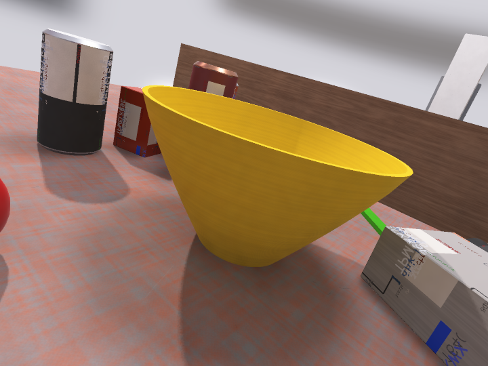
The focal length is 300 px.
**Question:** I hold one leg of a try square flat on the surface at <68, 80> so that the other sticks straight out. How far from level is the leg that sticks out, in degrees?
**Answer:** 0

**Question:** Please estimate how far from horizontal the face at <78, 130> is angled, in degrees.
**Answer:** 90

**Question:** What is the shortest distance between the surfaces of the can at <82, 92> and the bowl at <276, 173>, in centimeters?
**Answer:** 10.7

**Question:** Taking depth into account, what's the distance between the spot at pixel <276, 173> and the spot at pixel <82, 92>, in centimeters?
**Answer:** 26.2

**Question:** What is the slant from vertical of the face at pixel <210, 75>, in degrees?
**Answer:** 0

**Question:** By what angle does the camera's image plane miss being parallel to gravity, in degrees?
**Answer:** 19

